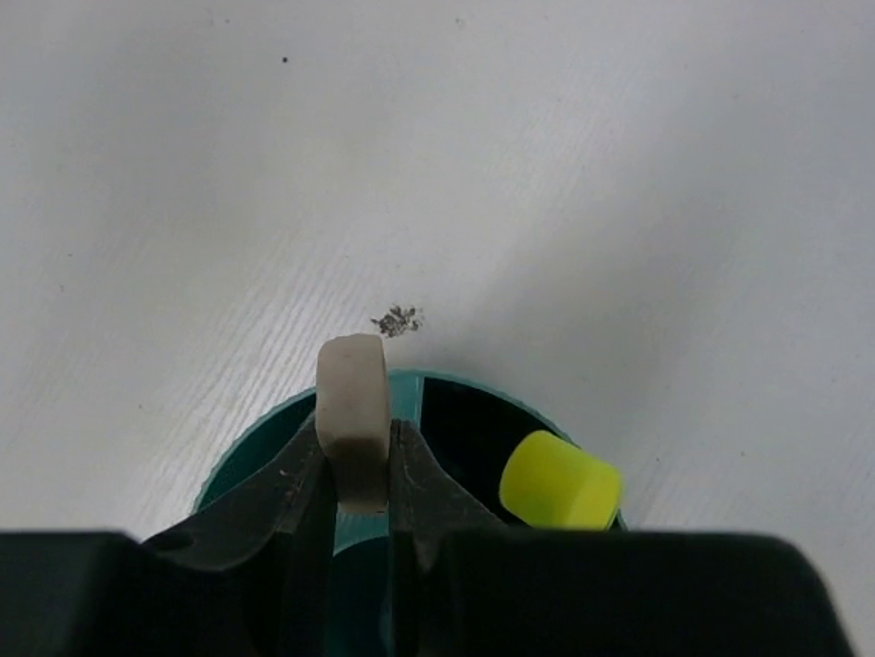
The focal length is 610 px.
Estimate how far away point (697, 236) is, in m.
0.27
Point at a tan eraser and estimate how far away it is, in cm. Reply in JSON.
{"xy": [353, 394], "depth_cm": 12.3}
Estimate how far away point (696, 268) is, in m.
0.27
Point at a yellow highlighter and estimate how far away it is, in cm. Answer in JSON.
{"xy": [553, 484], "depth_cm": 16.6}
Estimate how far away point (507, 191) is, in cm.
27.7
